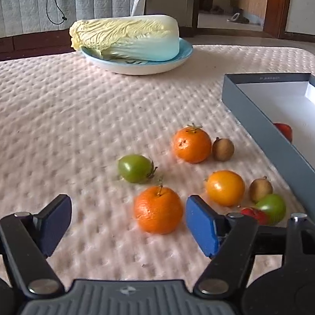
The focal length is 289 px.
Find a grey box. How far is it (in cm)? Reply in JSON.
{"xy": [252, 108], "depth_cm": 31.2}
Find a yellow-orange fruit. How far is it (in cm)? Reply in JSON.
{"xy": [225, 187], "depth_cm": 23.3}
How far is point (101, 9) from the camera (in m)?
1.646
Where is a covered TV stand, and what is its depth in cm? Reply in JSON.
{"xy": [53, 8], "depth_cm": 157.9}
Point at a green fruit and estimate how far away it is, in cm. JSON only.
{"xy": [134, 168], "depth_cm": 25.7}
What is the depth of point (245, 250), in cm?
7.4
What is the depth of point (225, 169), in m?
0.284
